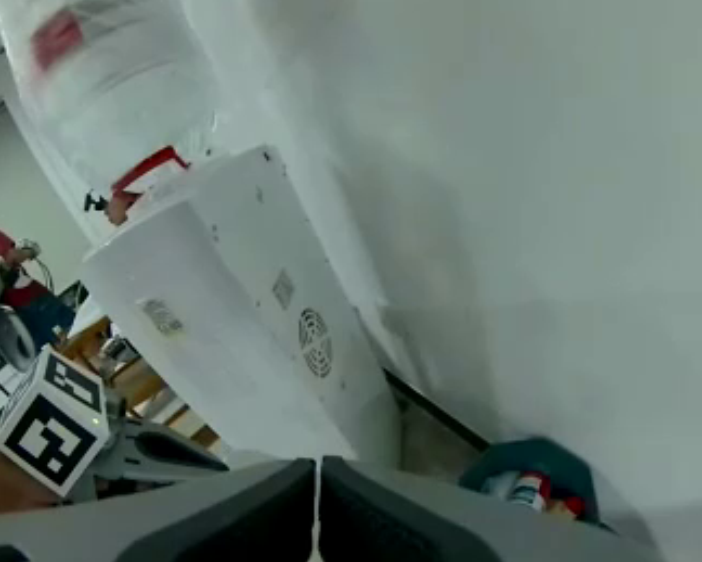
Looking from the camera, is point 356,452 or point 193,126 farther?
point 356,452

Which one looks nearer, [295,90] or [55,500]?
[55,500]

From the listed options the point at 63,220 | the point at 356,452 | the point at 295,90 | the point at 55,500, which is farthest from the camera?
the point at 63,220

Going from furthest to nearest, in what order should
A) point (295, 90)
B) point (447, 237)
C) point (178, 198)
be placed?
point (295, 90) > point (447, 237) > point (178, 198)

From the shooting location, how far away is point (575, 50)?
0.191 metres

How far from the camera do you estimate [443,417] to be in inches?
34.78

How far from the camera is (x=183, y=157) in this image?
15.86 inches

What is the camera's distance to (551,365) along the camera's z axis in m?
0.404

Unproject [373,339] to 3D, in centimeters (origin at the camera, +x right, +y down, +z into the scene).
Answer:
(6.8, 17.2, 95.4)

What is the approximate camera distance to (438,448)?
84.7 cm

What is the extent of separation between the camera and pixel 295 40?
435 mm

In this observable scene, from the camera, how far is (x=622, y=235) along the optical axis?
0.241 meters

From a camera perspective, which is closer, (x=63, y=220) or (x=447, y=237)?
(x=447, y=237)

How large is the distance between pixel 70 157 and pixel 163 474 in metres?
0.443

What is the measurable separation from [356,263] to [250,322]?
0.364m

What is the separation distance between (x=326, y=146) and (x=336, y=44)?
0.192 meters

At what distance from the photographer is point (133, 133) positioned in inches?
13.70

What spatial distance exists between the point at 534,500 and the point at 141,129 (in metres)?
0.783

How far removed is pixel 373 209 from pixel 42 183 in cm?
400.8

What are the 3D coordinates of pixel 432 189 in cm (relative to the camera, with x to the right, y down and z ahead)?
(10.6, -11.8, 41.6)

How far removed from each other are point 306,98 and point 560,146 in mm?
409

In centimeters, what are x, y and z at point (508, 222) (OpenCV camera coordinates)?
(17.4, -6.5, 34.5)

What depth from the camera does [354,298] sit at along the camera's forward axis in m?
0.878
